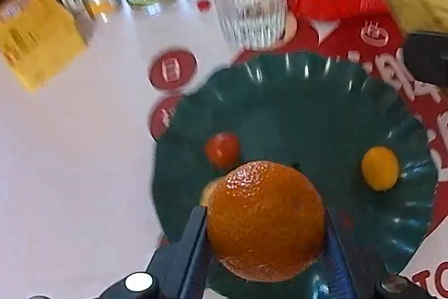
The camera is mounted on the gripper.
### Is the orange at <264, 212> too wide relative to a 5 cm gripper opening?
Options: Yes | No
No

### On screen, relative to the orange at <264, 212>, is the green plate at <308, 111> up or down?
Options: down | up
up

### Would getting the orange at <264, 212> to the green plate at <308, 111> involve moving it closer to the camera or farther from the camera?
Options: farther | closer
farther

